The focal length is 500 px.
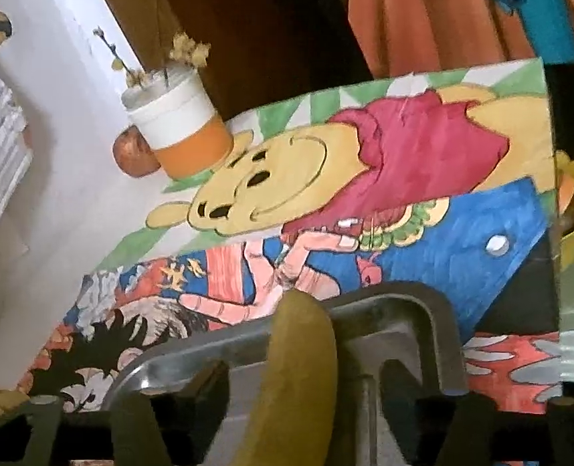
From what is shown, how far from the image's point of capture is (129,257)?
17.01 inches

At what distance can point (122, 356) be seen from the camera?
1.058ft

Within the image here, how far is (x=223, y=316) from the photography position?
0.30 meters

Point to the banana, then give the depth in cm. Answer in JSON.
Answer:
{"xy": [292, 392], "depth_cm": 19.2}

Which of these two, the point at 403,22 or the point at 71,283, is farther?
the point at 403,22

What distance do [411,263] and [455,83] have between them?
0.824 feet

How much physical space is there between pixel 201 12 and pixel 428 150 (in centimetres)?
34.6

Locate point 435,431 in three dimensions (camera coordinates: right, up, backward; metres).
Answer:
(0.031, -0.041, -0.095)

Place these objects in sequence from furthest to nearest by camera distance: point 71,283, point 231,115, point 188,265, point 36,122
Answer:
1. point 231,115
2. point 36,122
3. point 71,283
4. point 188,265

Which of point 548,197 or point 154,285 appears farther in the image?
point 154,285

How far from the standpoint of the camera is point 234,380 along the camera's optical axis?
25.5 centimetres

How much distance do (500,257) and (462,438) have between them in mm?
163

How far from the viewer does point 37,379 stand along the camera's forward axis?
344 millimetres

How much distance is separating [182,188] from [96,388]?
0.824 ft

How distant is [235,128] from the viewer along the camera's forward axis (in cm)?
55.6

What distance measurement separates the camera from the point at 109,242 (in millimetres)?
482

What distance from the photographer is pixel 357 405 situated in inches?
8.17

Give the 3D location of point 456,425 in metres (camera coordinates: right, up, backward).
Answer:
(0.029, -0.034, -0.079)
